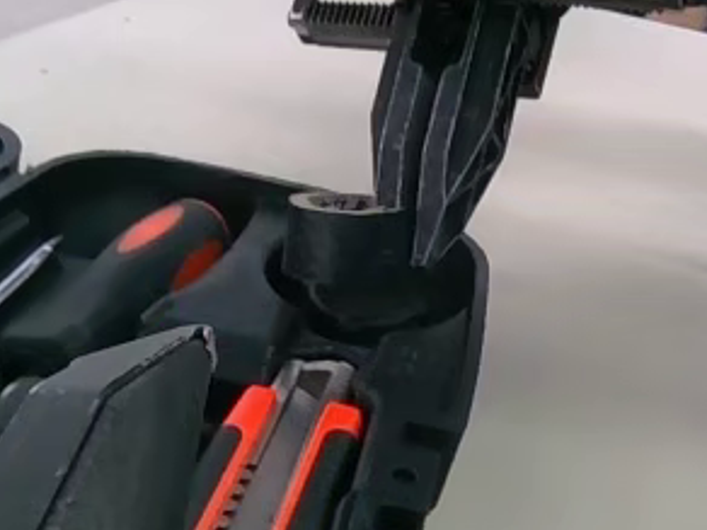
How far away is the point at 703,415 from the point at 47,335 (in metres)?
0.18

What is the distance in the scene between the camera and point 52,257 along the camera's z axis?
0.909 feet

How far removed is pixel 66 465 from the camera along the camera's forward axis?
0.07 metres

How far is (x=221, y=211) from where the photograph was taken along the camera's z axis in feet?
1.00

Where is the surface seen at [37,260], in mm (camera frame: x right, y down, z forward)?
(-86, -1, 273)

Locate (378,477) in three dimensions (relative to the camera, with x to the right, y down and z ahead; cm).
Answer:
(0.5, 4.3, 19.2)

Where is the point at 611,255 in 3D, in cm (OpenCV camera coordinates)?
(9.7, -0.4, 35.6)

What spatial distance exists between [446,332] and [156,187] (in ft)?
0.38

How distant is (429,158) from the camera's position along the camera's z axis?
23.2 cm

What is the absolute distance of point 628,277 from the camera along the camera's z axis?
1.128 feet

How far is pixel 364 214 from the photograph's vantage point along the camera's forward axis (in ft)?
0.78

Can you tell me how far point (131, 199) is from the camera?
310mm

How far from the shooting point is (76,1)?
1.871 feet

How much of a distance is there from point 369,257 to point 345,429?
0.05m

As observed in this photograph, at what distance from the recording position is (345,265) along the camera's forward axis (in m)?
0.24
